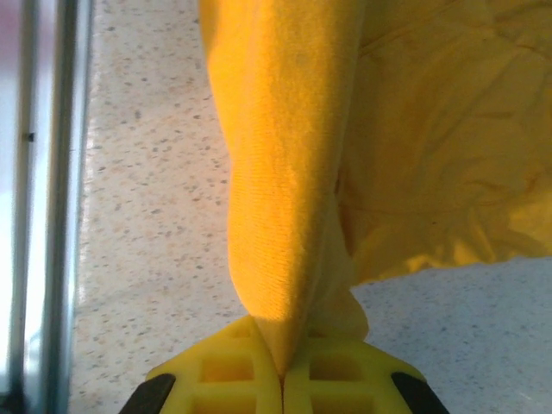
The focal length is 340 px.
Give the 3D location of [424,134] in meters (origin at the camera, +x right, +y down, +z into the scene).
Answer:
(0.112, -0.057, 0.255)

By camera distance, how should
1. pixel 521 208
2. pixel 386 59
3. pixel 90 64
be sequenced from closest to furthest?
pixel 90 64, pixel 386 59, pixel 521 208

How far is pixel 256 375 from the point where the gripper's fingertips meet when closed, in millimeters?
31

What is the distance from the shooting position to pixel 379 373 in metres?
0.062

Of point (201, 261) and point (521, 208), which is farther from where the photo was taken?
point (521, 208)

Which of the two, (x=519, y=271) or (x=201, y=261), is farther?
(x=519, y=271)

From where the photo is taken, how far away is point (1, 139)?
0.663ft

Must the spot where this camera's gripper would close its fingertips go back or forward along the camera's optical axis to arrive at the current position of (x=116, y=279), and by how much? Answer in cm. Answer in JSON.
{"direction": "forward", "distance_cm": 13.3}

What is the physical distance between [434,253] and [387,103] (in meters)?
0.121

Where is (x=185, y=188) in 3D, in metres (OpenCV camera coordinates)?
(-0.062, -0.015, 0.230)

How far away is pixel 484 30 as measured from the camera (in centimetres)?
25.8

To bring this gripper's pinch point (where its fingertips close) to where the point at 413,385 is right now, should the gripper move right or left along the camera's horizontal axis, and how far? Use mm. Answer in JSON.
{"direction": "right", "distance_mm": 22}

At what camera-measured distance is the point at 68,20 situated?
205mm

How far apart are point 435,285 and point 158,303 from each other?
219 millimetres

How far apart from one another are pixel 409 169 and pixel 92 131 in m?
0.223

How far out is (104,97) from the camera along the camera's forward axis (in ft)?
0.699

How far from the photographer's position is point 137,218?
22.5cm

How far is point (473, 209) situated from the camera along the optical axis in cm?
27.1

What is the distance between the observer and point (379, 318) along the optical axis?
0.272 m

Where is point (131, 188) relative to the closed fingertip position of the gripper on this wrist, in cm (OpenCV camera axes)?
(-9.8, -4.9, 12.9)

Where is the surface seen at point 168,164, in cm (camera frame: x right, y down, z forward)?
(-7.3, -3.1, 22.6)

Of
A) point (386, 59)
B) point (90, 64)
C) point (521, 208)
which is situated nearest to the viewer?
point (90, 64)

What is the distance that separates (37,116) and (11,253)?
0.087 m

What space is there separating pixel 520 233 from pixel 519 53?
146 millimetres

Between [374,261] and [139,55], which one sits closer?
[139,55]

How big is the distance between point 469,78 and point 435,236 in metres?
0.126

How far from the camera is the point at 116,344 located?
0.231m
